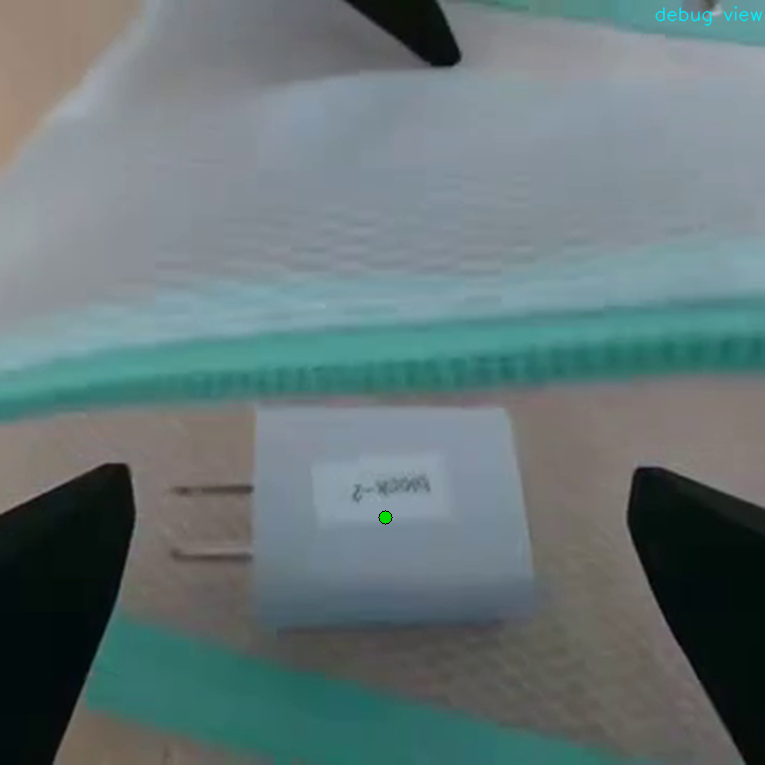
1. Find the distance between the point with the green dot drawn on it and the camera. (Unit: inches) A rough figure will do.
5 inches
